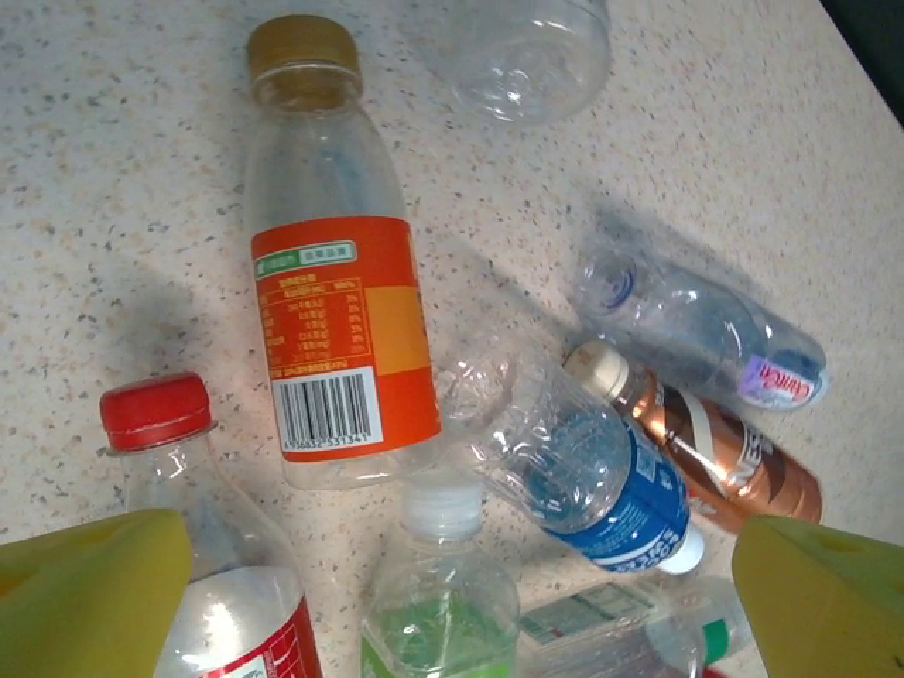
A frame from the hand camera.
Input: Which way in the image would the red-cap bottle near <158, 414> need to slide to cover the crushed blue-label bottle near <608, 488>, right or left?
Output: right
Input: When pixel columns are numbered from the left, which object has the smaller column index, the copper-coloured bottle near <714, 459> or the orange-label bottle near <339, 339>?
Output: the orange-label bottle
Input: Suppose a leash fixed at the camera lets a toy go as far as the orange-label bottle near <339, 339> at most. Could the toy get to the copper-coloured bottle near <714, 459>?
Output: no
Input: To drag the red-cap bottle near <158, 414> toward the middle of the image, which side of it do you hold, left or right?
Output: right
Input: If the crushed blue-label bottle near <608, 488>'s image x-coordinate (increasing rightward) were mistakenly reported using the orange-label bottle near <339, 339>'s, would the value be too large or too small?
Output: too small
